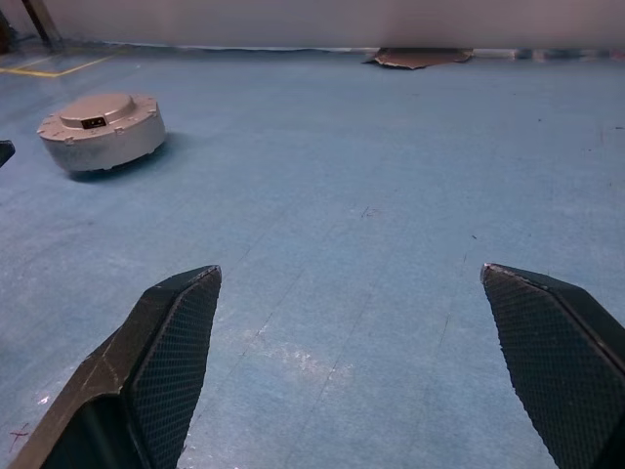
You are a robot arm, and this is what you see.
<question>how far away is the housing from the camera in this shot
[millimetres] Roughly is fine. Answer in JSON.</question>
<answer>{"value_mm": 319}</answer>
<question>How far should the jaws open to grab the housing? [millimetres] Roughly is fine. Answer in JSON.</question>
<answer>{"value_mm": 98}</answer>
